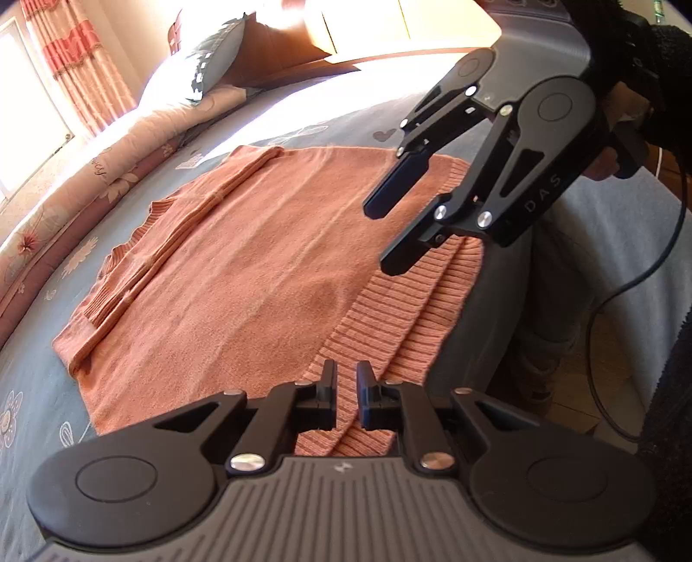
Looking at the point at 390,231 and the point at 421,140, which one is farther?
the point at 390,231

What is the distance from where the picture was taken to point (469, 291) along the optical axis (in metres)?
0.23

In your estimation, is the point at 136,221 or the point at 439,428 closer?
the point at 439,428

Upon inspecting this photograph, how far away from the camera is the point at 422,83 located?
1.864 feet

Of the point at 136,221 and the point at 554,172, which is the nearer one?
the point at 554,172

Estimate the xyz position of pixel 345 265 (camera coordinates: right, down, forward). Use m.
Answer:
(0.003, -0.023, 0.279)

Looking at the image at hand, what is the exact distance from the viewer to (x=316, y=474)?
0.05 metres

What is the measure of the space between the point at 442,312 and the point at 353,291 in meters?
0.07

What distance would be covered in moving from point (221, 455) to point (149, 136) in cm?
110.3

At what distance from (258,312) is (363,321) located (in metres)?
0.10

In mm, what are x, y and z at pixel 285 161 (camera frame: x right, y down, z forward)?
(-88, -200, 465)

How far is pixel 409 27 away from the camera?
62.2 cm

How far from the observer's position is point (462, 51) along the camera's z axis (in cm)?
58.4

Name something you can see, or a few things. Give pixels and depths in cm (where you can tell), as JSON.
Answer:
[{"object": "orange sweater", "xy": [260, 268], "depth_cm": 32.0}, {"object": "black cable", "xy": [646, 275]}, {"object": "blue bedsheet", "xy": [35, 389]}, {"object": "pillow", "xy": [203, 74], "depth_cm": 83.7}]

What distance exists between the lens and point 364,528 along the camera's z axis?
40 millimetres

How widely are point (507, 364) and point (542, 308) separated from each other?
6.09 inches

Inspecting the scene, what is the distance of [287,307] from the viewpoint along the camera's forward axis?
0.27 meters

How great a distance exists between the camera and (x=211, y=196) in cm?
44.5
